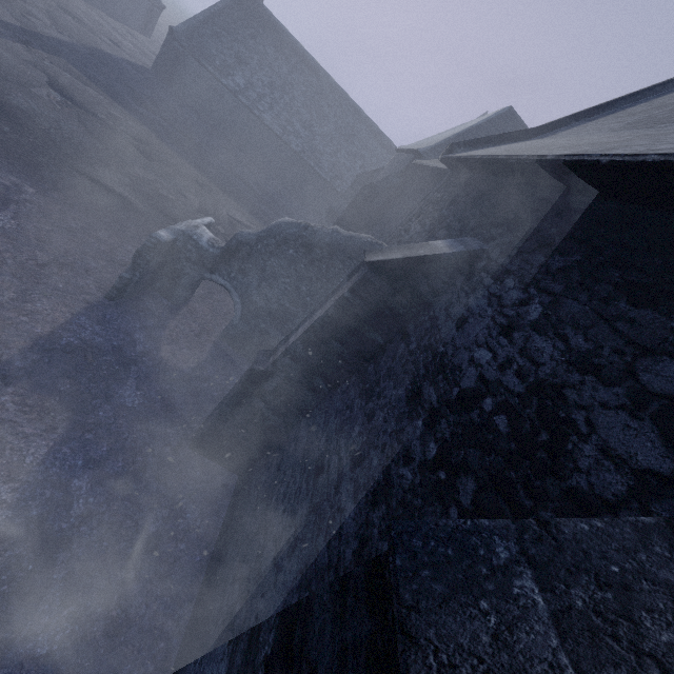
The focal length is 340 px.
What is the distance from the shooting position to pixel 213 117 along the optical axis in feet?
88.2

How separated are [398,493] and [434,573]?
201 cm

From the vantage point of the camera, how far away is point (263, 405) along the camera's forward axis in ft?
18.8

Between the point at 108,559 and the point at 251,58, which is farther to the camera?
the point at 251,58

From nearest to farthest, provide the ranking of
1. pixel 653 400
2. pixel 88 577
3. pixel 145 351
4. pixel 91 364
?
pixel 653 400, pixel 88 577, pixel 91 364, pixel 145 351

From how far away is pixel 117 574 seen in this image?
14.4 feet

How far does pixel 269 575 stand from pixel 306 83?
35.5 m

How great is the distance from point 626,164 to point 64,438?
726 cm

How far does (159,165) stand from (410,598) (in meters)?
17.3

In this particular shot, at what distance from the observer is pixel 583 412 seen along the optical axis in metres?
2.10

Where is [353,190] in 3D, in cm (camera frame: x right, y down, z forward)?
(107, -960, 2202)

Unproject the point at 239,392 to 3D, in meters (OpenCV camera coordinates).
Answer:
(-1.62, 0.92, 5.62)

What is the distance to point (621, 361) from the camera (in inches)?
82.9

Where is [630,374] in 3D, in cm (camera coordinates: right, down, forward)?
(176, 22, 202)

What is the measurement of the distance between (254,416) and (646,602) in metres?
5.47

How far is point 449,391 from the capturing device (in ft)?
10.6

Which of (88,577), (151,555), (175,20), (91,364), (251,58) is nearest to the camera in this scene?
(88,577)

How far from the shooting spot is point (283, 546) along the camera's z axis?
12.6ft

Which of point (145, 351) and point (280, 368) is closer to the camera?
point (280, 368)

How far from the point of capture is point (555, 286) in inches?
116

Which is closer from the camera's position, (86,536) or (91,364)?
(86,536)

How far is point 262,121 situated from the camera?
87.8ft

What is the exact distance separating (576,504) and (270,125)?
31444mm
